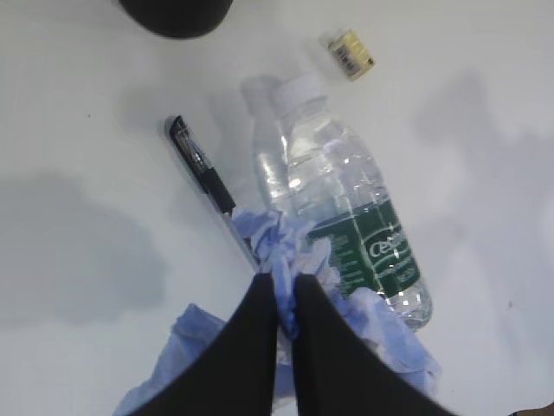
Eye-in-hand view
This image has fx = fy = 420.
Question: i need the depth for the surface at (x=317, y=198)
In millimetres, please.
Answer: The surface at (x=317, y=198) sits about 269 mm away.

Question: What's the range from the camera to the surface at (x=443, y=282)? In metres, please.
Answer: I'd say 0.347 m.

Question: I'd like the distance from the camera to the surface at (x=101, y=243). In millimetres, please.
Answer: It's roughly 251 mm from the lens.

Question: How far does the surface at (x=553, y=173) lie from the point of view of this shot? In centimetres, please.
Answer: I'd estimate 41.6 cm.

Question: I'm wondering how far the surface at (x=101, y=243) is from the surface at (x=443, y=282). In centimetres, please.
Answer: It comes to 26.0 cm.

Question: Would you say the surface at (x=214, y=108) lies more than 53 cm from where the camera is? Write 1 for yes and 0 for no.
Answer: 0

